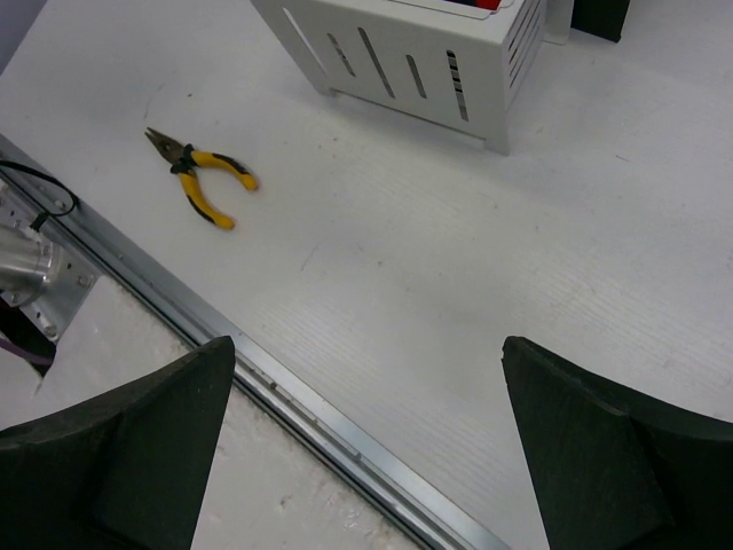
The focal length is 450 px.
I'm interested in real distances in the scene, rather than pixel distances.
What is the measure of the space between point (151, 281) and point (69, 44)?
34.2cm

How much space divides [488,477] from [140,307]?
0.337 m

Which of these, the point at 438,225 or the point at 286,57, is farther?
the point at 286,57

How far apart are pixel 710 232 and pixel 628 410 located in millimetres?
278

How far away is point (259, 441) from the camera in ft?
1.173

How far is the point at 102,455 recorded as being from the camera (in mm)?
77

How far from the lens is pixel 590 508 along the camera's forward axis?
91 millimetres

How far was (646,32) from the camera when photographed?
330 mm

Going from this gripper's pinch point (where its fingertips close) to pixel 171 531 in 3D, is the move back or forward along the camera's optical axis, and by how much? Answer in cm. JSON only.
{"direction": "back", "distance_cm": 4.6}

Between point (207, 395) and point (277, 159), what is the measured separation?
0.320 metres

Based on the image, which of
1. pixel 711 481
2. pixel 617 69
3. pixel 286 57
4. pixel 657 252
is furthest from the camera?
pixel 286 57

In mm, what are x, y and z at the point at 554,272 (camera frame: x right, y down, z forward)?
(130, -4, 318)

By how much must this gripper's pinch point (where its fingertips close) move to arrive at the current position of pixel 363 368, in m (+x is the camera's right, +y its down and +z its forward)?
(-0.005, 0.046, 0.200)

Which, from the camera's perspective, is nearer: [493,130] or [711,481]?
[711,481]

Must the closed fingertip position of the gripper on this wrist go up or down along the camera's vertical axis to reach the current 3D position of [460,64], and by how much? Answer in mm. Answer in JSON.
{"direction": "up", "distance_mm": 149}

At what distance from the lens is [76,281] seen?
0.446 m

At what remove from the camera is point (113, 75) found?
1.647 feet

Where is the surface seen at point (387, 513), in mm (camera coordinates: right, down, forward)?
(11, 169, 320)

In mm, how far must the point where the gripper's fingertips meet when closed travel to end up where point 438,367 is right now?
194

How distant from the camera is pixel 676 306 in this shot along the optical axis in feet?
0.954

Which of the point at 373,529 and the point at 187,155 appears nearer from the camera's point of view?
the point at 373,529

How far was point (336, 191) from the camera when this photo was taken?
38.5 cm

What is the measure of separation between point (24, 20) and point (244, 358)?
56.4 cm

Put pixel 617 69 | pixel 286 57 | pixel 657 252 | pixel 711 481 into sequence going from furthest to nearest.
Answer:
pixel 286 57
pixel 617 69
pixel 657 252
pixel 711 481

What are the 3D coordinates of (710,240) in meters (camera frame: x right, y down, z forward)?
(0.222, -0.025, 0.292)

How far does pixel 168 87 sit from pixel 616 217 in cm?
44.6

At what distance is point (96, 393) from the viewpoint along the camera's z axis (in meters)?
0.419
